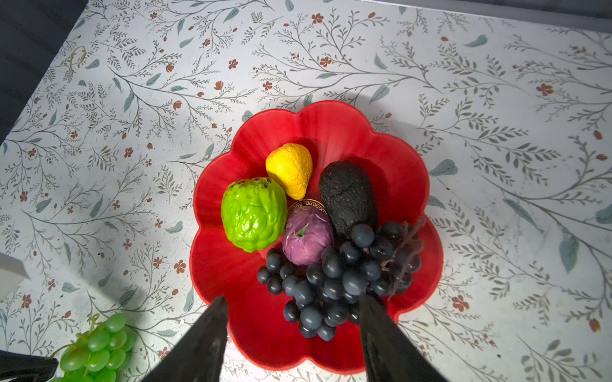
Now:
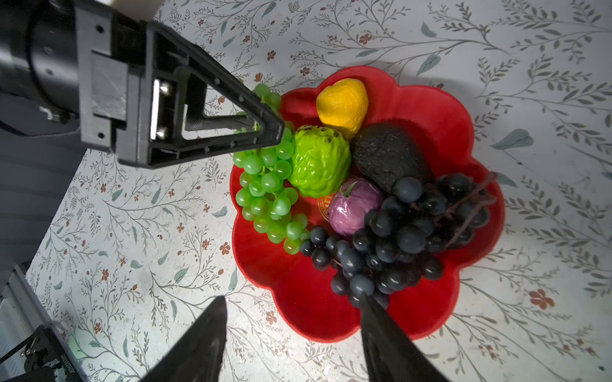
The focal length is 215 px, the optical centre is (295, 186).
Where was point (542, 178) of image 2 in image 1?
[462, 202]
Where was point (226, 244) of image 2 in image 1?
[181, 262]
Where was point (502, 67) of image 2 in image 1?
[437, 104]
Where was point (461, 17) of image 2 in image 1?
[406, 55]
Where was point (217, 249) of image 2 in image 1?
[171, 268]
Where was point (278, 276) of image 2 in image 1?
[234, 298]
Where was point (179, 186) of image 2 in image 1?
[126, 197]
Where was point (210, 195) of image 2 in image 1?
[163, 208]
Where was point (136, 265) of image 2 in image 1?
[70, 288]
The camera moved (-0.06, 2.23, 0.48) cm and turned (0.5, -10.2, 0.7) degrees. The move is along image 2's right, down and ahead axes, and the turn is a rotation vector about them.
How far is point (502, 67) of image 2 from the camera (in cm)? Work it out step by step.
Match in image 1: (437, 104)
Lens distortion: small, but non-square pixels can throw off triangulation
Estimated depth ≈ 22.6 cm
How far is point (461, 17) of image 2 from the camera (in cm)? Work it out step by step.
Match in image 1: (406, 55)
Lens distortion: small, but non-square pixels can throw off triangulation
Estimated depth ≈ 25.3 cm
